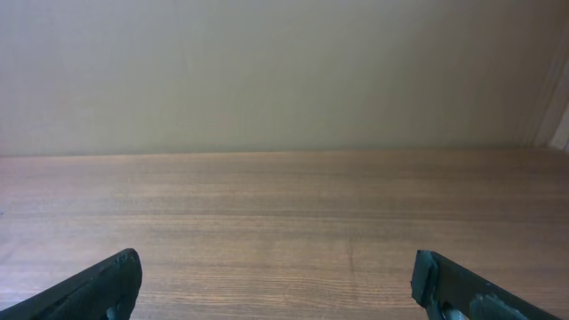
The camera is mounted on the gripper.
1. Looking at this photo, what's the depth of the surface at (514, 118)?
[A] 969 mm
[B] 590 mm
B
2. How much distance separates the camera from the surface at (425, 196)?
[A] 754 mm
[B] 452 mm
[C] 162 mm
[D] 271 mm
B
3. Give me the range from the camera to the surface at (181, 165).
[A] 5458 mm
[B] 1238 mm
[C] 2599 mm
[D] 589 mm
D
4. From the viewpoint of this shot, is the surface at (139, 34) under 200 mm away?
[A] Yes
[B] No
B
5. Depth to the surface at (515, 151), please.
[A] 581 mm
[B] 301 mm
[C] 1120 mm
A
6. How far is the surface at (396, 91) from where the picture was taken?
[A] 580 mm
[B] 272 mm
A
